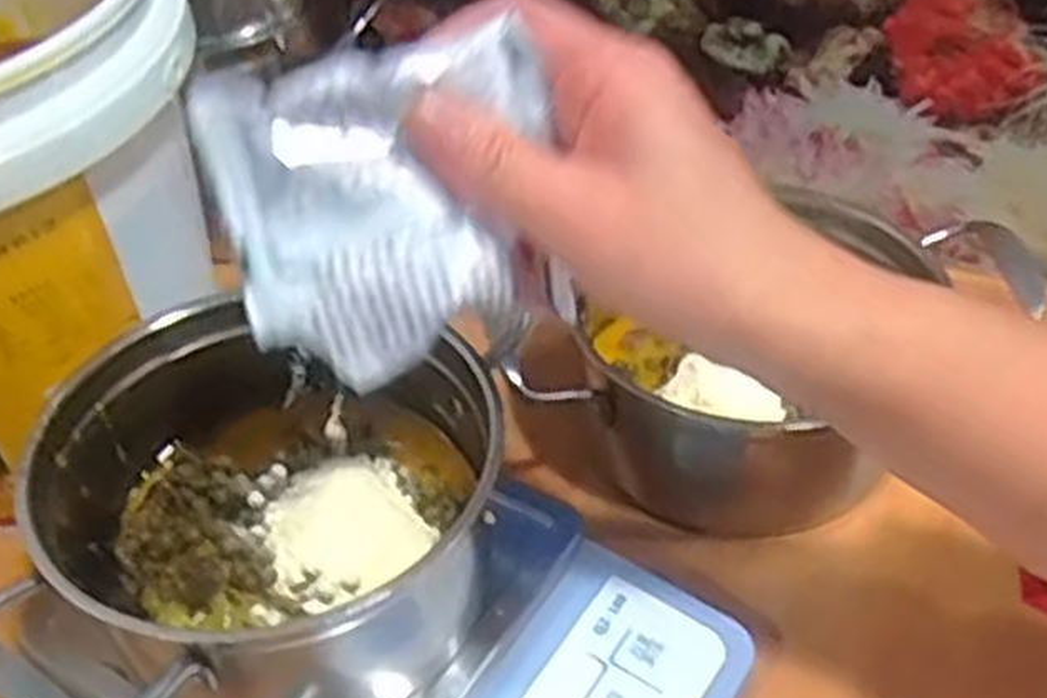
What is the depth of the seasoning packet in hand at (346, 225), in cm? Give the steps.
Edges: (204, 179), (552, 106)
Real size ~ 9.5 cm
Apparent size = sqrt((552 - 204)**2 + (179 - 106)**2) = 356 px
Focal length ~ 1160 px
Depth = focal length * real size / apparent size = 1160 * 9.5 / 356 = 31.0 cm
